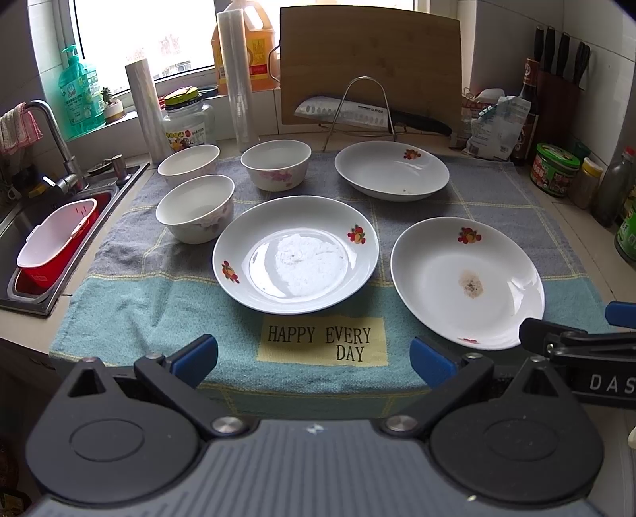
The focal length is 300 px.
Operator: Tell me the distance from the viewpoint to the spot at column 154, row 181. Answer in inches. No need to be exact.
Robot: 20 inches
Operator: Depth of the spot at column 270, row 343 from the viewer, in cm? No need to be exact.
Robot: 27 centimeters
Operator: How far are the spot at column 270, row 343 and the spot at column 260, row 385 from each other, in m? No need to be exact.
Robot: 0.04 meters
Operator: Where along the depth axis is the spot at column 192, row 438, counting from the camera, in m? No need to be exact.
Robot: 0.05 meters
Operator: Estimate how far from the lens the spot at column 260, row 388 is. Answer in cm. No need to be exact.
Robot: 24 centimeters
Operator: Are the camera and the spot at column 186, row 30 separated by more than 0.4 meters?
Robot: Yep
